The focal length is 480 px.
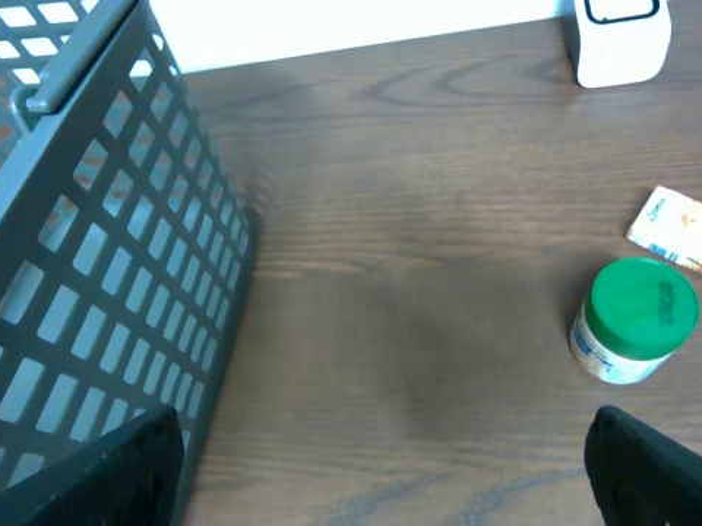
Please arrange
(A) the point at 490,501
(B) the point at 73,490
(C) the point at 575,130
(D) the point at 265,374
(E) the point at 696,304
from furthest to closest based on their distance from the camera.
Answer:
(C) the point at 575,130 > (D) the point at 265,374 > (A) the point at 490,501 > (E) the point at 696,304 > (B) the point at 73,490

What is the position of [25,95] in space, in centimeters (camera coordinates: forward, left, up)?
(20.3, 13.3, 6.9)

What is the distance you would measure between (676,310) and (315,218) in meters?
0.33

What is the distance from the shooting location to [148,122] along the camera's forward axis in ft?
0.93

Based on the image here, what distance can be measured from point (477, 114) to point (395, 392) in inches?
12.55

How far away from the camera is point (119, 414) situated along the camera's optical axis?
27.7cm

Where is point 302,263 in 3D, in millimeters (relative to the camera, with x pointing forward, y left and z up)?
(470, 47, -1)

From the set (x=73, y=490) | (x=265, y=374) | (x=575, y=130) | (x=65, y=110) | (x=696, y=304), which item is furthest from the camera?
(x=575, y=130)

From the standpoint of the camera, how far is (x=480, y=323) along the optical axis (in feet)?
1.31

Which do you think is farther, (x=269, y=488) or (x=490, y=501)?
(x=269, y=488)

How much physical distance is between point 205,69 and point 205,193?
39.4 centimetres

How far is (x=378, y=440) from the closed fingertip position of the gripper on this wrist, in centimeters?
29.6

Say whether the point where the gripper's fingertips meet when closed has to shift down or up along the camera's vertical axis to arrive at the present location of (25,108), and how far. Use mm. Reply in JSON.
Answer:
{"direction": "up", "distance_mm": 97}

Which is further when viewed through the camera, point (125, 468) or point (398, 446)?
point (398, 446)

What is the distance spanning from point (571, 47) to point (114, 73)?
0.49 m

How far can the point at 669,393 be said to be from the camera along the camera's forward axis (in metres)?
0.34

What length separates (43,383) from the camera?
223 millimetres

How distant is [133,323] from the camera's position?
0.28m

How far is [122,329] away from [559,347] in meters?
0.32

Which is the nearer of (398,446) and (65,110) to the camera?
(65,110)

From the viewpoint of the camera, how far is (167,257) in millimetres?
312

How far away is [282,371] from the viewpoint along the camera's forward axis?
1.370 feet

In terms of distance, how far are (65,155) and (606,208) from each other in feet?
1.38

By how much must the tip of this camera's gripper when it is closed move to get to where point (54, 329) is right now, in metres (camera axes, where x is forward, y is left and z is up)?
(0.132, 0.142, 0.003)

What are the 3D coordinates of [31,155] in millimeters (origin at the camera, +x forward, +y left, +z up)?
(198, 129, 43)

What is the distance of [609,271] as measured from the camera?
12.31 inches

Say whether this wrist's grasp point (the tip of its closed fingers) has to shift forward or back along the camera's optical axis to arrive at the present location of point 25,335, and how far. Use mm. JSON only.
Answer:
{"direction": "forward", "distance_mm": 117}
